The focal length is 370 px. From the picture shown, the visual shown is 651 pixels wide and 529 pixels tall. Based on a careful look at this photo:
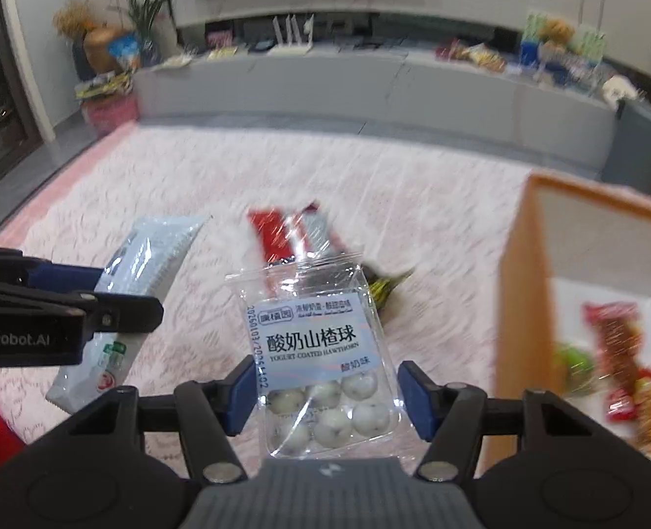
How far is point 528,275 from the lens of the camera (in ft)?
0.81

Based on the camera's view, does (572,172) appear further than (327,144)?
Yes

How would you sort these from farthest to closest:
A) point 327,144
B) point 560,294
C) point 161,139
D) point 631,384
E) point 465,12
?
point 465,12 > point 161,139 > point 327,144 > point 560,294 > point 631,384

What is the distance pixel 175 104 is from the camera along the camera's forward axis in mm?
1760

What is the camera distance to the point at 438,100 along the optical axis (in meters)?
1.35

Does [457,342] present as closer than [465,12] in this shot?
Yes

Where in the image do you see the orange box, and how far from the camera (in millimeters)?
(514, 301), 270 millimeters

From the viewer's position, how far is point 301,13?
1468mm

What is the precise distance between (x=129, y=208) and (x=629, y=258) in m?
0.64

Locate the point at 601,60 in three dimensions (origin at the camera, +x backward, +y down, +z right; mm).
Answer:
(-1086, -919, 1196)

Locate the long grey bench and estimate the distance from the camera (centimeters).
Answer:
[386, 90], 140.0 centimeters

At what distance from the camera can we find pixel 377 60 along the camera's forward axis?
1322 mm

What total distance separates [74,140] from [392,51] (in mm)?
1984

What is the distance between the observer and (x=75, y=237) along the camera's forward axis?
0.45 m

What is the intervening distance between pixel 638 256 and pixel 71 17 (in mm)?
2759

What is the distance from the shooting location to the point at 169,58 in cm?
169.9

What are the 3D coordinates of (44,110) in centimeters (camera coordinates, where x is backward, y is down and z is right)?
(-185.6, -110.7, -197.4)

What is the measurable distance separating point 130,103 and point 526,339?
224.3 centimetres

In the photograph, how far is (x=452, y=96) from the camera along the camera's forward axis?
4.324 ft

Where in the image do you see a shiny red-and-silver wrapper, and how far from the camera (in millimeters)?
(288, 237), 370 millimeters
